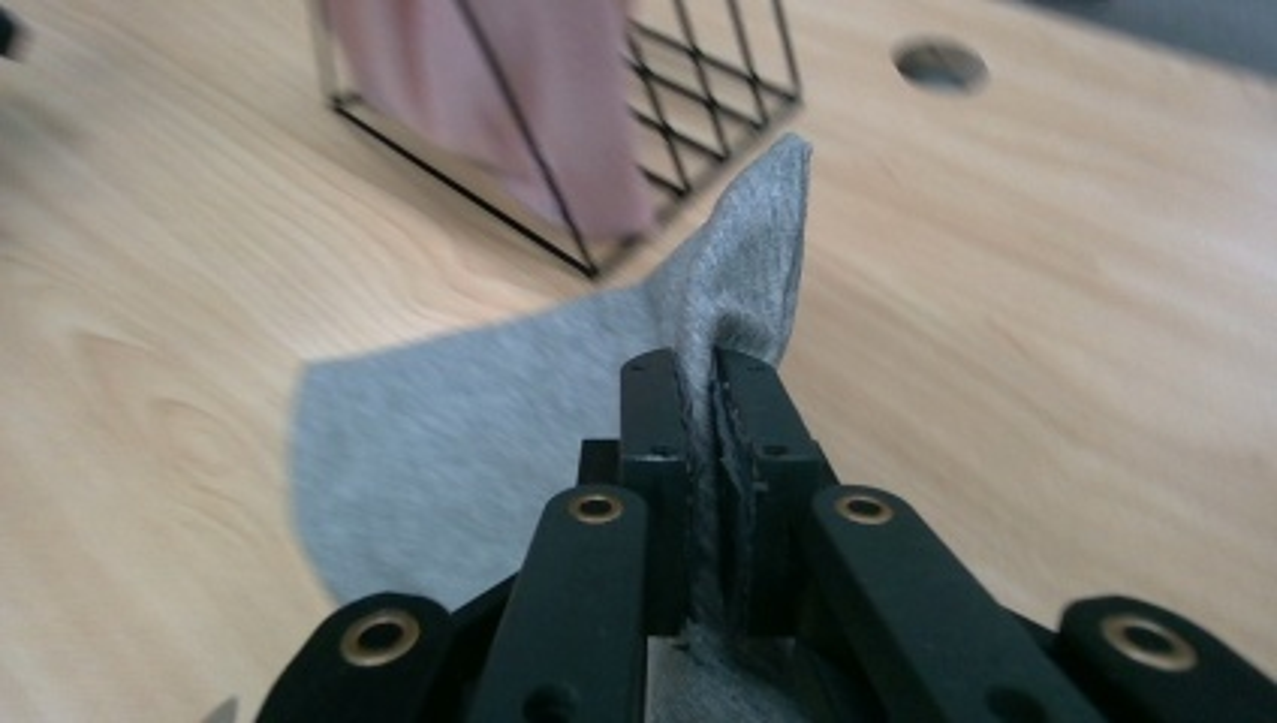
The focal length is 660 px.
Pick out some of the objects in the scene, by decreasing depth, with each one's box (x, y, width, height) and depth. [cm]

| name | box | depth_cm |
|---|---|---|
| black wire basket | [310, 0, 491, 277] | 35.0 |
| pink cloth | [328, 0, 326, 238] | 25.4 |

